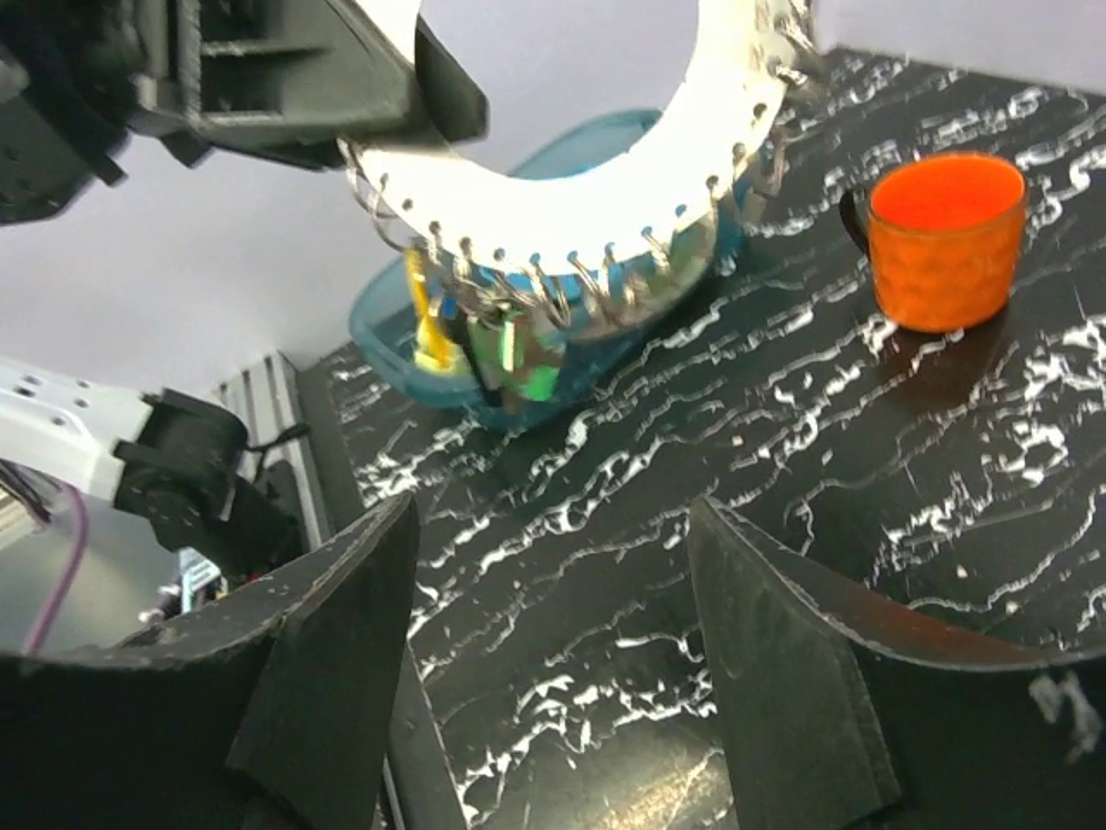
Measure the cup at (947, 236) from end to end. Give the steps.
Physical size ≈ 11.7 cm
Opposite edges: (947, 153), (947, 332)
Size in the image = 332 - 153 = 179 px
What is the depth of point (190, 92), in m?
0.21
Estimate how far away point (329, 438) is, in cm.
64.0
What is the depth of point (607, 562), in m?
0.43
